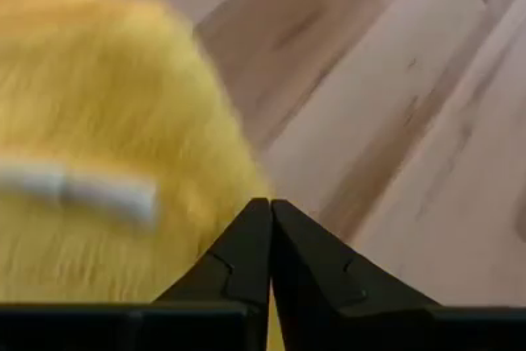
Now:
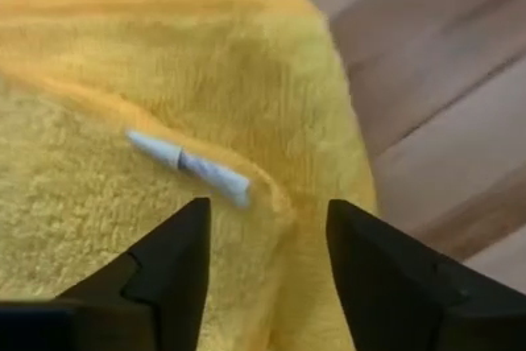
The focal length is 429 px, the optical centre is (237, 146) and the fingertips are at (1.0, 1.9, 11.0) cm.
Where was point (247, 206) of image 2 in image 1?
[156, 226]
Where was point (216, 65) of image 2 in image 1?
[79, 83]
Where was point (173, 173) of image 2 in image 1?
[53, 210]
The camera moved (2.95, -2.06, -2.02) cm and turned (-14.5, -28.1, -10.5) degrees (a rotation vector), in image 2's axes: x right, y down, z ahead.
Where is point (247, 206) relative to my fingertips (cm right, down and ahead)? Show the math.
In image 1: (156, 226)
Lens distortion: small
With the camera's turn undone = (156, 226) rotated by (14.5, 28.1, 10.5) degrees = (368, 119)
Disparity in x = 368 - 247 = 121 px
Pixels from centre = 368 - 237 = 131 px
Depth = (focal length * move right - pixels from centre * move ahead) / disparity = (429 * 2.95 - 131 * (-2.02)) / 121 = (1265.55 - (-264.62)) / 121 = 1530.17 / 121 = 12.6 cm
Right of the camera = (x - centre x) * depth / focal length = (247 - 237) * 12.6 / 429 = 0.3 cm
Down from the camera = (y - centre y) * depth / focal length = (206 - 146) * 12.6 / 429 = 1.8 cm
From the fingertips = (right, down, depth) - fingertips = (0.3, 1.8, 12.6) - (1.0, 1.9, 11.0) = (-0.7, -0.1, 1.6) cm
Would closing now pinch that exact spot? no
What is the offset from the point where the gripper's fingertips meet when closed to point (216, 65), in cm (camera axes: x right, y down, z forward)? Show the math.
In image 1: (79, 83)
Lens distortion: small
With the camera's turn undone = (79, 83) rotated by (14.5, 28.1, 10.5) degrees = (318, -40)
Disparity in y = -40 - 65 = -105 px
Pixels from centre = -40 - 146 = -186 px
Depth = (focal length * move down - pixels from centre * move ahead) / disparity = (429 * (-2.06) - (-186) * (-2.02)) / (-105) = (-883.74 - 375.72) / (-105) = -1259.46 / (-105) = 12.0 cm
Right of the camera = (x - centre x) * depth / focal length = (216 - 237) * 12.0 / 429 = -0.6 cm
Down from the camera = (y - centre y) * depth / focal length = (65 - 146) * 12.0 / 429 = -2.3 cm
From the fingertips = (right, down, depth) - fingertips = (-0.6, -2.3, 12.0) - (1.0, 1.9, 11.0) = (-1.6, -4.2, 1.0) cm
Would closing now pinch that exact spot? no
